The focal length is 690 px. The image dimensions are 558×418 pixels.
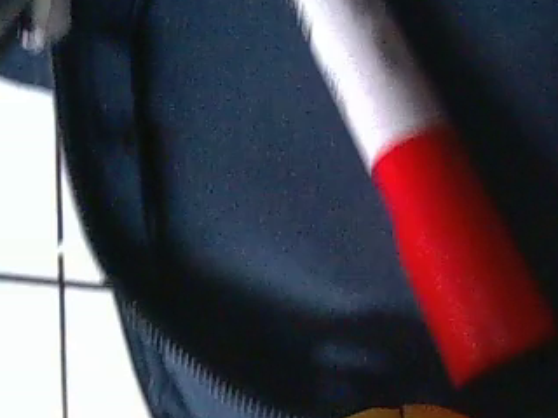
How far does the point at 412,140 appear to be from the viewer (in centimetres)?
11.6

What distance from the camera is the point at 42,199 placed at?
0.32 metres

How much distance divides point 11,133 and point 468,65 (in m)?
0.26

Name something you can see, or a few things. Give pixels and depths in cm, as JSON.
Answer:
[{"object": "marker pen", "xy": [377, 122], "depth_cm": 12.0}]

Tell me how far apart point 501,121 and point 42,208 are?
24.1cm

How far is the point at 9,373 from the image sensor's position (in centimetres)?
33.7

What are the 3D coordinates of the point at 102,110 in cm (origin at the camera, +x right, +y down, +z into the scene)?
(-4.2, -2.4, 17.4)

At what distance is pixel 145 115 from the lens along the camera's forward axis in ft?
0.57

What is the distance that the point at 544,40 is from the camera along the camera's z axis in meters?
0.12

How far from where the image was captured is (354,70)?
0.408ft

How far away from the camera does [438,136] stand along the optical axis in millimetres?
116

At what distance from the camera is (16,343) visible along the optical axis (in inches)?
13.11

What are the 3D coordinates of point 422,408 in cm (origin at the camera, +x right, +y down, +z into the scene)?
(1.8, 2.5, 8.6)
